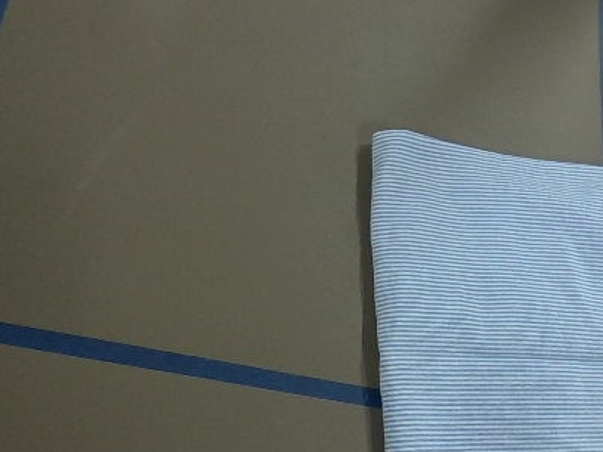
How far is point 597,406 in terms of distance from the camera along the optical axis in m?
0.398

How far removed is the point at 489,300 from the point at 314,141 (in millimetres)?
139

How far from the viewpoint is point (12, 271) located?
0.330 meters

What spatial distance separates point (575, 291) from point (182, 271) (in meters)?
0.240

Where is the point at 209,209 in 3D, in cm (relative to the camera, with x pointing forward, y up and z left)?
(37.1, 0.9, 5.0)

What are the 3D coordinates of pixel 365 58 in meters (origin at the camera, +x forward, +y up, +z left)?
(0.437, 0.106, -0.041)

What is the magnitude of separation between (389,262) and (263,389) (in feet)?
0.337

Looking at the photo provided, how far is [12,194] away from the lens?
343 mm

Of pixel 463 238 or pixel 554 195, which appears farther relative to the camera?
pixel 554 195

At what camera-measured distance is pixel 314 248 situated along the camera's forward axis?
38.2 centimetres

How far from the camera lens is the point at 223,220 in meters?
0.371

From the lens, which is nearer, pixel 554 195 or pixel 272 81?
pixel 272 81

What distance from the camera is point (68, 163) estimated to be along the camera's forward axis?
0.356 metres

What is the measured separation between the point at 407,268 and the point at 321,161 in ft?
0.260

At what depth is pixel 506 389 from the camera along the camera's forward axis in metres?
0.385

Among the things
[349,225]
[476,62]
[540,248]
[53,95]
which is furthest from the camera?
[476,62]

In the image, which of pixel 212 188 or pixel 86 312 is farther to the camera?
pixel 212 188

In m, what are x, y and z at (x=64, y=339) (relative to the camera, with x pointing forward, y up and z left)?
(0.327, -0.054, 0.113)

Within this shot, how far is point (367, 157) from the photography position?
41.3cm

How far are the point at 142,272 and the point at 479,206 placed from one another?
20.6 cm

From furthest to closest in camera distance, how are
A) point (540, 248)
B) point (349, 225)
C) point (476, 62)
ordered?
1. point (476, 62)
2. point (540, 248)
3. point (349, 225)

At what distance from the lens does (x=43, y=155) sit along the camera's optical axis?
35.4 cm

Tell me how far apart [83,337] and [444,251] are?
20.5 centimetres
